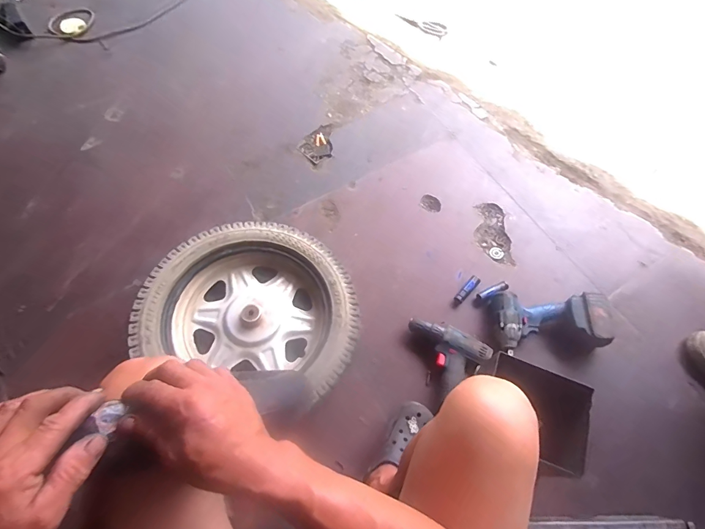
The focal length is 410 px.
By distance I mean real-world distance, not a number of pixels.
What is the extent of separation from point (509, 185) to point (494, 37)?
0.733 meters

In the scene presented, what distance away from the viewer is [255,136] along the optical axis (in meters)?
1.182

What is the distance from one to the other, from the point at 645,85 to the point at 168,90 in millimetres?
1575

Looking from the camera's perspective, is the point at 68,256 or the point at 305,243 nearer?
the point at 305,243

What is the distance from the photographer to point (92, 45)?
55.94 inches

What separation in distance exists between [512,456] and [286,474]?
0.204 metres

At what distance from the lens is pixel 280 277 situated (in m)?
0.921

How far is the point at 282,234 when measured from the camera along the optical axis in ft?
3.024

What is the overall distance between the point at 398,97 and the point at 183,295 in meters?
0.859

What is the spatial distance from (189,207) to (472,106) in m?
0.878

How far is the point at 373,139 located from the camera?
117.7cm

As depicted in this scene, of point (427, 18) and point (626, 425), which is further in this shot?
point (427, 18)

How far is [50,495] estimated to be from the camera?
0.308 m

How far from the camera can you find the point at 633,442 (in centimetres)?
88.9

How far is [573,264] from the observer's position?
0.983 meters

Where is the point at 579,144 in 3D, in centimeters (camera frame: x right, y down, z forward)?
(76.3, -40.4, 133.1)

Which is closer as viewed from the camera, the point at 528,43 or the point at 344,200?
the point at 344,200

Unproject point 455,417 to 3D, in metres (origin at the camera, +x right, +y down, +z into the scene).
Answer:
(0.103, 0.153, 0.402)

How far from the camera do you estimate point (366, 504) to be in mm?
336

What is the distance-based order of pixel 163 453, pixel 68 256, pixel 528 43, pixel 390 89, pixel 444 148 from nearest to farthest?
pixel 163 453
pixel 68 256
pixel 444 148
pixel 390 89
pixel 528 43

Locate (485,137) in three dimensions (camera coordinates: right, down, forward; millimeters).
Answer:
(391, -371, 1170)

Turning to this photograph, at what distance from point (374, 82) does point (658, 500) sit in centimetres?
131.4

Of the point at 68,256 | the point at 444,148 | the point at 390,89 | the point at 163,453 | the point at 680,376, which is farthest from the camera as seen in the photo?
the point at 390,89
